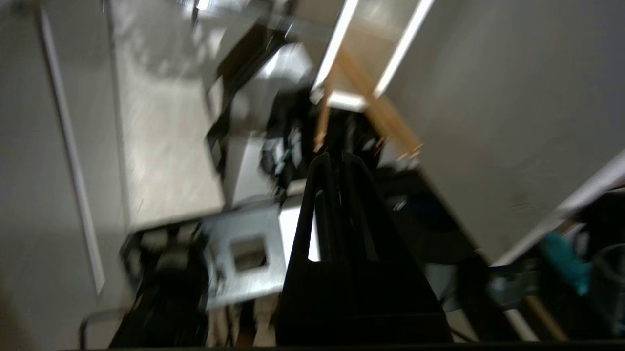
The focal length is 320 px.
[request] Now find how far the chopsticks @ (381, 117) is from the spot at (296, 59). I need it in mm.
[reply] About 400 millimetres.
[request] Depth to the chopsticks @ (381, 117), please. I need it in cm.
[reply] About 31.3 centimetres.
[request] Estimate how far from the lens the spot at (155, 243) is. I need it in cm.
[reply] About 46.4 centimetres.
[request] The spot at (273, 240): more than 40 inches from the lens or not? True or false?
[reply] False.
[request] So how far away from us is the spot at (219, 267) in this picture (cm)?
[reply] About 48.8 centimetres.
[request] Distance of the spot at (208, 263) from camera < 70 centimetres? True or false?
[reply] True.
